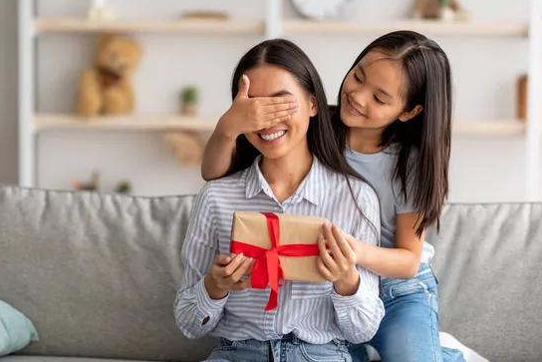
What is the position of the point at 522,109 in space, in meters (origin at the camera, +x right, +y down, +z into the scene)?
(1.44, -0.41, 4.57)

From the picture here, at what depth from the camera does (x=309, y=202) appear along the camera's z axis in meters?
1.82

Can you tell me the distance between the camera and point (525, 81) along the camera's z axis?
4561 mm

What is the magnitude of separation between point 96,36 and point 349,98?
10.8 ft

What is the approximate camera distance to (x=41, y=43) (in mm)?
4907

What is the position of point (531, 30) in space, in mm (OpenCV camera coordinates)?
(1422, -821, 4368)

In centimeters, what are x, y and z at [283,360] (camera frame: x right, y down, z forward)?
(3, 39, 175)

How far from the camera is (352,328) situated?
176cm

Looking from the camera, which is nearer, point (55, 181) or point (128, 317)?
point (128, 317)

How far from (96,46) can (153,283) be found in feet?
9.88

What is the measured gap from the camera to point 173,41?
4.83 m

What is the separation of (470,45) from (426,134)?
3.02 metres

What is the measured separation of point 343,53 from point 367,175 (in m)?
2.90

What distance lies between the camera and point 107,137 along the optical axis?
4906 millimetres

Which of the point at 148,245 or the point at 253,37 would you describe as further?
the point at 253,37

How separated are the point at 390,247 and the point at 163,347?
682 mm

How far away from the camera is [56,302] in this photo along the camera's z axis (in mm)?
2192

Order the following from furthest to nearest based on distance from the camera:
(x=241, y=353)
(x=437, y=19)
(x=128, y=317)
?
(x=437, y=19)
(x=128, y=317)
(x=241, y=353)

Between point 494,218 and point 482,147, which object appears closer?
point 494,218

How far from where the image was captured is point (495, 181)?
4.74 m

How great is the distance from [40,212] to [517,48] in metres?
3.34

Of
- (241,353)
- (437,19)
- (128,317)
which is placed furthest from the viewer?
(437,19)

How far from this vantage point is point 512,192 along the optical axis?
4728mm
